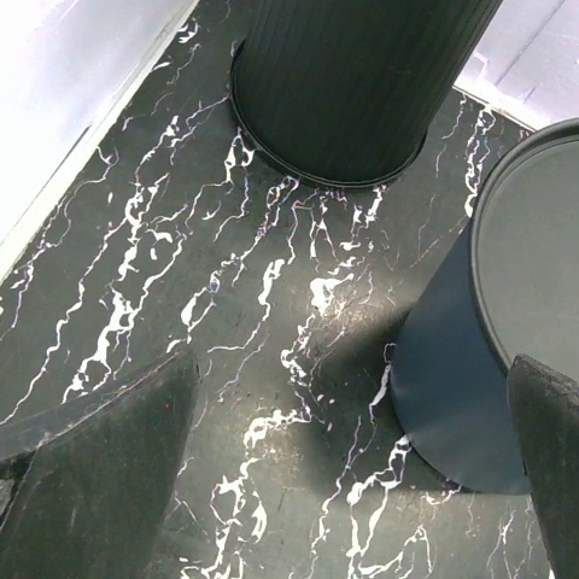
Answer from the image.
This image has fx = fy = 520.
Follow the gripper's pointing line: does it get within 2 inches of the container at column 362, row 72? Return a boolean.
false
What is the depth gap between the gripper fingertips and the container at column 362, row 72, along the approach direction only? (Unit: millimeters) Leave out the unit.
339
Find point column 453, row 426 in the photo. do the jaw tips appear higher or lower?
higher
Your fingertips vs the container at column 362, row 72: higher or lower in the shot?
lower
